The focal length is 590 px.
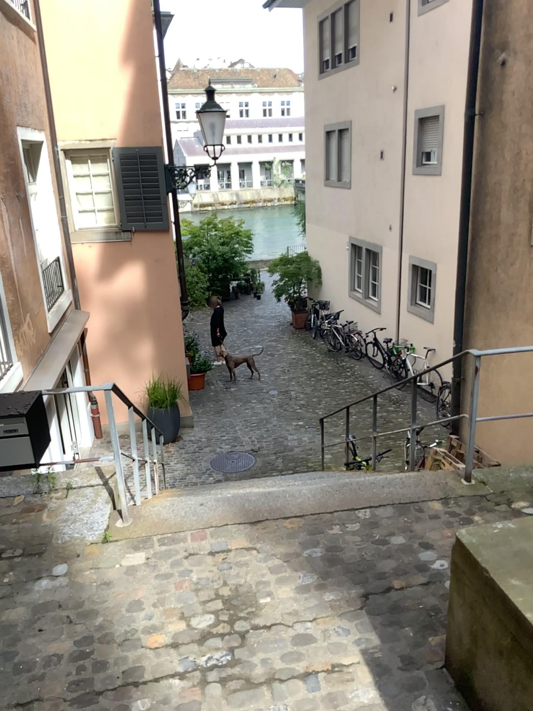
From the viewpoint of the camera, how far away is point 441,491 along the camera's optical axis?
12.3 feet

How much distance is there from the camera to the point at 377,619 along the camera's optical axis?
2.72 meters

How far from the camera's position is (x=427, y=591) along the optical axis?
2.87m

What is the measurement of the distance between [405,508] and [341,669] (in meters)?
1.30

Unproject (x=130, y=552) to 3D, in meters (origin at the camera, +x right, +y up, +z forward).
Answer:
(-0.75, -1.14, 3.29)

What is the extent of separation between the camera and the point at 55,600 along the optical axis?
295 centimetres

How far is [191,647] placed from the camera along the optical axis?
2625 millimetres

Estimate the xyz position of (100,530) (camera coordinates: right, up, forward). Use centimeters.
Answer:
(-99, -109, 351)

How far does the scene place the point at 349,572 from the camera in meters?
3.05

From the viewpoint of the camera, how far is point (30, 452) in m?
3.08

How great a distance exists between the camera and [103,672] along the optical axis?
8.23 ft

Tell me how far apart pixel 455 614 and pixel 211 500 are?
1871 mm

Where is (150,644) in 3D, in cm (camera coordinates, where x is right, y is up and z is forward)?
(-52, -133, 265)

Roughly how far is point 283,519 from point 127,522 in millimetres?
946

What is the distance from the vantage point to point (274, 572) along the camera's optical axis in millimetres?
3082
